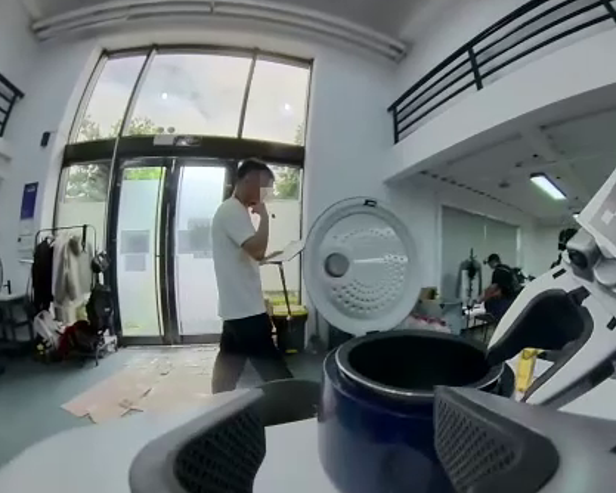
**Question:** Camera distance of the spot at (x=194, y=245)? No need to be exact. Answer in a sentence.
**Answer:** From where the picture was taken, the spot at (x=194, y=245) is about 132 inches away.

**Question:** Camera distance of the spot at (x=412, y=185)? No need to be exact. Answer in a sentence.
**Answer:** From where the picture was taken, the spot at (x=412, y=185) is about 162 inches away.

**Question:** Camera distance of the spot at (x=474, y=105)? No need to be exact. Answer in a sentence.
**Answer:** From where the picture was taken, the spot at (x=474, y=105) is about 81 inches away.

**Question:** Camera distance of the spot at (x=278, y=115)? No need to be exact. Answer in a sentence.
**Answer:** From where the picture was taken, the spot at (x=278, y=115) is about 152 inches away.

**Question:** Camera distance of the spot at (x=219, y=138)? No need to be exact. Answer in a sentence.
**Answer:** From where the picture was taken, the spot at (x=219, y=138) is about 139 inches away.

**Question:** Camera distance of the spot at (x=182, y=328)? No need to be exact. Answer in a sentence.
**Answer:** From where the picture was taken, the spot at (x=182, y=328) is about 126 inches away.

